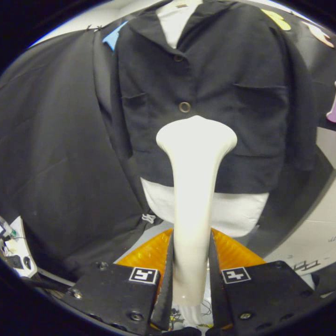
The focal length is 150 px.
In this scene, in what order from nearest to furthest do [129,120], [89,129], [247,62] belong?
1. [247,62]
2. [129,120]
3. [89,129]

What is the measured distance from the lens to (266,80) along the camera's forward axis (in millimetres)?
163

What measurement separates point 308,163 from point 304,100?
13.9cm

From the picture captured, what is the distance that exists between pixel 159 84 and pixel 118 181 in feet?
2.901

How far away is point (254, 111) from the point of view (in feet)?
0.650

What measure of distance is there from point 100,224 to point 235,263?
1.139m

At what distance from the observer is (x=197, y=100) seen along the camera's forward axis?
0.230 meters

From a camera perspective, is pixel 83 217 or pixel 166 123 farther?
pixel 83 217

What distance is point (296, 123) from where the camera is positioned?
0.607 ft

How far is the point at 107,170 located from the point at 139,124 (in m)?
0.729

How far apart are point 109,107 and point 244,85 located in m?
0.792

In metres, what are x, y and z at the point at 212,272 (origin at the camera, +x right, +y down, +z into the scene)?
(0.023, 0.071, 0.064)

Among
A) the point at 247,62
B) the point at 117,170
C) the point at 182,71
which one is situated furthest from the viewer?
the point at 117,170

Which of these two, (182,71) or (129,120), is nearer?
(182,71)

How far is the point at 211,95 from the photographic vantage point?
8.55 inches

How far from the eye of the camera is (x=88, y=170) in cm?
84.6

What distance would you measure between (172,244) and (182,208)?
3.8cm

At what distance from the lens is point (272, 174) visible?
22.8 centimetres

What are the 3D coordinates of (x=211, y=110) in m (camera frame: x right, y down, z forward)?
(0.070, -0.113, 0.229)

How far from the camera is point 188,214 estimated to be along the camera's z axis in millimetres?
120

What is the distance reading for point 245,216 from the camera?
0.946ft

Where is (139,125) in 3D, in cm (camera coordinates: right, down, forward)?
(-6.2, -10.2, 30.3)

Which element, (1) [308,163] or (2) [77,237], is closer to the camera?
(1) [308,163]
